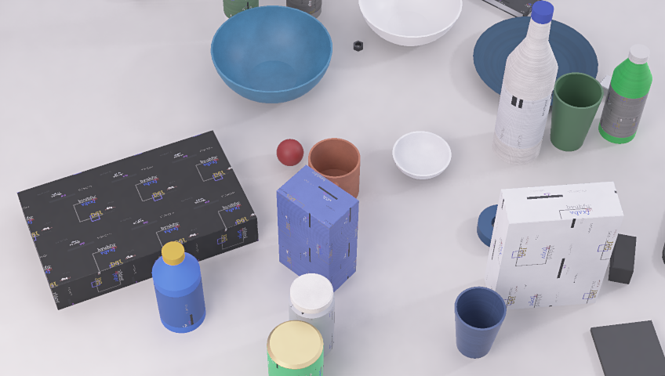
The bottle seen at (179, 289) from the spot at (597, 193), distance? Reply in plain English. I'd say 0.57 m.
Say whether the bowl seen at (271, 53) is located less than 2.9 m from the camera that shot this. Write 1 for yes and 0 for no. 1
How do the bottle seen at (179, 289) and the mug seen at (337, 163) compare, which is closer to the camera? Reply in plain English. The bottle is nearer.
What's the z-distance of the spot at (590, 284) from the camera? Reply in plain English. The depth is 1.73 m.
Does the cup seen at (574, 110) sit beyond the 0.76 m mark from the camera? Write 1 for yes and 0 for no. 1
I'd like to know which is nearer the camera: the spot at (604, 106) or the spot at (597, 193). Reply in plain English. It looks like the spot at (597, 193) is nearer.
